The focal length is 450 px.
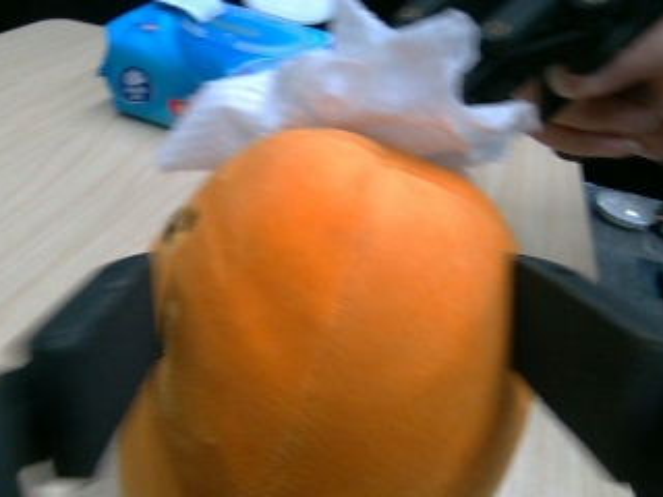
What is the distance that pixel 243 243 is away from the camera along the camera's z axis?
0.260 ft

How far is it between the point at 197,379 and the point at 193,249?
0.02 meters

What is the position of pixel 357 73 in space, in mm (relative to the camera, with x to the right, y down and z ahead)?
(6, -41, 107)

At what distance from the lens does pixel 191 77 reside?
1.020 feet

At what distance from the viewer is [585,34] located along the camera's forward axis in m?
0.13

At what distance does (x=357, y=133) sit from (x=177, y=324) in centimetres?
6.3

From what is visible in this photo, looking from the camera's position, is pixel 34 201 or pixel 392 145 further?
pixel 34 201

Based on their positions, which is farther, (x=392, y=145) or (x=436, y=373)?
(x=392, y=145)

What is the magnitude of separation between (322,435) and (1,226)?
0.26 m

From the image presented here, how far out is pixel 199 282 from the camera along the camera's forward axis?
0.08 metres

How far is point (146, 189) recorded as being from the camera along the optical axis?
0.29 m

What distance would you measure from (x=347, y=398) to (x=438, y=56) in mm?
73

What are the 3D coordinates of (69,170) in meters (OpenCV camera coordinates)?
(-0.180, -0.054, 0.293)

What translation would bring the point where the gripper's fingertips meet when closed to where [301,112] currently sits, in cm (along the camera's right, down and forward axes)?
(-0.7, -4.3, 0.4)

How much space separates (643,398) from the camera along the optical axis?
2.54 inches

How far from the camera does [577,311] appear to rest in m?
0.08

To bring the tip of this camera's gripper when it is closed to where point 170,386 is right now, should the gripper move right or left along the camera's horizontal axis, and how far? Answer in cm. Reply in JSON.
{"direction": "left", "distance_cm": 2.8}

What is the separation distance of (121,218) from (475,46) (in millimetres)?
221

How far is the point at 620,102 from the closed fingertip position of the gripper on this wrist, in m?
0.14

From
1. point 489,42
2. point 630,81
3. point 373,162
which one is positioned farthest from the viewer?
point 630,81

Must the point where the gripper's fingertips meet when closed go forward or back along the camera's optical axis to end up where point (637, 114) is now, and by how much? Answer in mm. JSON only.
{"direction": "forward", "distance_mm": 69}

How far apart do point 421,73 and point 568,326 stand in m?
0.06

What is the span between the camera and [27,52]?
43.1 centimetres

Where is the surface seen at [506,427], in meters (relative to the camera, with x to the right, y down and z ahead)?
(0.034, 0.035, 0.092)

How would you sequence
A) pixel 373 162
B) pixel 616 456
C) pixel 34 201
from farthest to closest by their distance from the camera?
pixel 34 201 → pixel 373 162 → pixel 616 456

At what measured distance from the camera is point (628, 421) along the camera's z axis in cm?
6.6

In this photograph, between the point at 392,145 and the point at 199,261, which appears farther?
the point at 392,145
